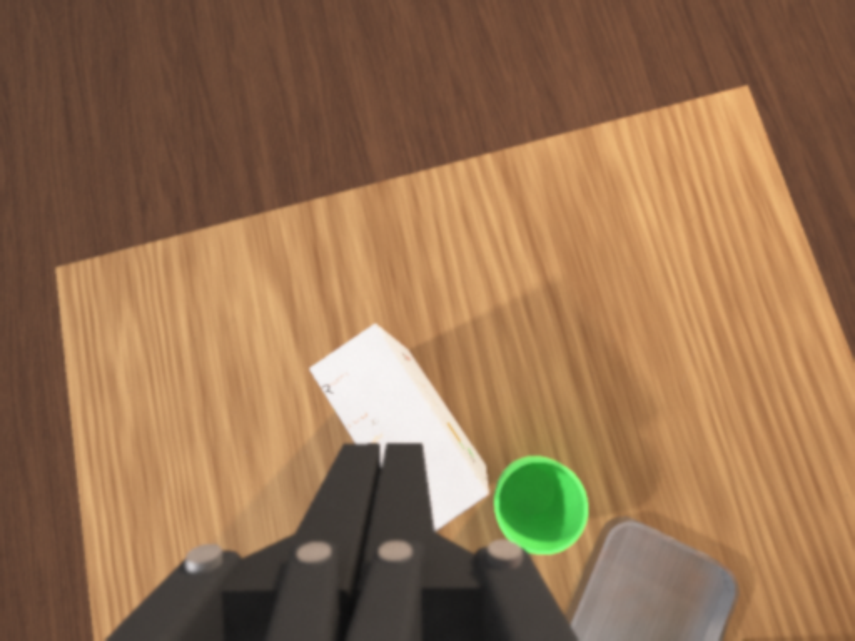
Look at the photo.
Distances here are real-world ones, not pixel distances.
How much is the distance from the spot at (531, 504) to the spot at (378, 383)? 17.0 cm
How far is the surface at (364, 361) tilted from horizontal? 0 degrees
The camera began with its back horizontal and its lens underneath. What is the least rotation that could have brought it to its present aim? 11 degrees
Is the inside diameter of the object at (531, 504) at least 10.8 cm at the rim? no
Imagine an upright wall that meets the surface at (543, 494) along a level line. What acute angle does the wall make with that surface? 89 degrees
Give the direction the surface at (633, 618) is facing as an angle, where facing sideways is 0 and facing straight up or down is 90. 90 degrees
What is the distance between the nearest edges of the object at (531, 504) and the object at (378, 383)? 0.8 cm
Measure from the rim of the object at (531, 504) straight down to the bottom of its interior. 5.9 cm
